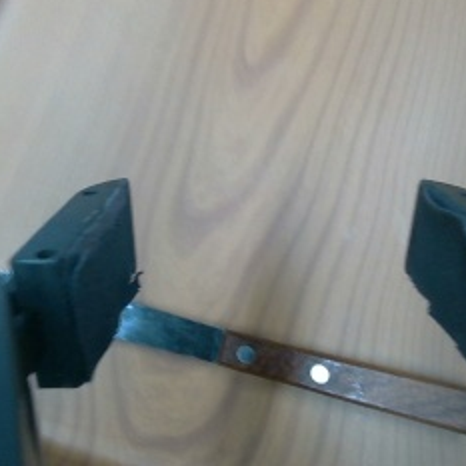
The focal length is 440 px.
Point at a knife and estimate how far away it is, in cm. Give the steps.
Pixel: (447, 407)
Edges: (296, 385), (305, 351)
Size in pixels = sqrt((305 - 296)^2 + (385 - 351)^2) = 35 px
Real size ≈ 1.3 cm
Depth = focal length * real size / size in pixels = 440 * 1.3 / 35 = 16.3 cm
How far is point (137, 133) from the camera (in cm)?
18.7
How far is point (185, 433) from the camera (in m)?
0.16
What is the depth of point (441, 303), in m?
0.09
